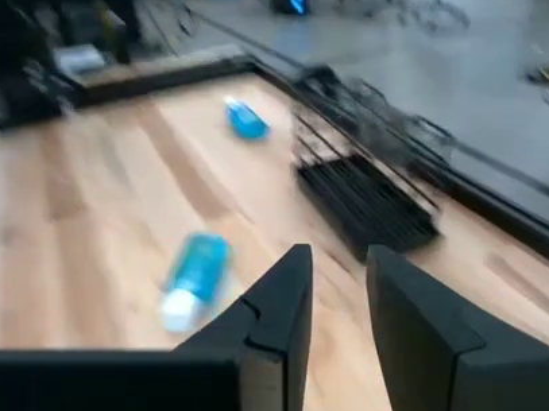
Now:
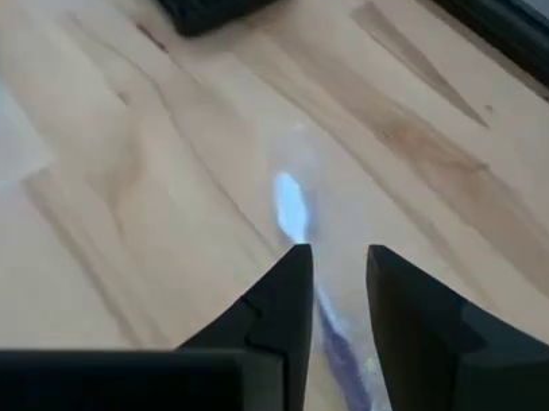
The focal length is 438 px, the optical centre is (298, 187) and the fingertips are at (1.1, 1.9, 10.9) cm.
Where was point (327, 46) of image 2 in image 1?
[466, 281]
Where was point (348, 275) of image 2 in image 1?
out of view
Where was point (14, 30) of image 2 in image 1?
[248, 249]
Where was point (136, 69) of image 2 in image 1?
[330, 282]
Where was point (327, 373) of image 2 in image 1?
out of view
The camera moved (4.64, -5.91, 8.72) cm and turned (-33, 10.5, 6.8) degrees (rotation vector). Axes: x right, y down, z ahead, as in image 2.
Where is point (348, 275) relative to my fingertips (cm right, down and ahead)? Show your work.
Match in image 1: out of view, so can't triangulate
Depth by eye ≈ 19.6 cm
Right of the camera = (x - centre x) * depth / focal length = (348 - 298) * 19.6 / 438 = 2.2 cm
Down from the camera = (y - centre y) * depth / focal length = (275 - 187) * 19.6 / 438 = 3.9 cm
From the fingertips = (right, down, depth) - fingertips = (2.2, 3.9, 19.6) - (1.1, 1.9, 10.9) = (1.1, 2.0, 8.7) cm
Between the fingers? no
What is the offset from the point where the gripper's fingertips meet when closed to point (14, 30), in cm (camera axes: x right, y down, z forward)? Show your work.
Match in image 1: (248, 249)
Lens distortion: small
With the camera's turn undone = (248, 249) rotated by (33, -10.5, -6.8) degrees = (146, -8)
Shift in x = 146 - 14 = 132 px
Pixels from centre = 146 - 298 = -152 px
Depth = (focal length * move right - pixels from centre * move ahead) / shift = (438 * 4.64 - (-152) * 8.72) / 132 = (2032.32 - (-1325.44)) / 132 = 3357.76 / 132 = 25.4 cm
Right of the camera ≈ -16.7 cm
Down from the camera ≈ -9.2 cm
From the fingertips = (right, down, depth) - fingertips = (-16.7, -9.2, 25.4) - (1.1, 1.9, 10.9) = (-17.8, -11.1, 14.5) cm
Between the fingers? no
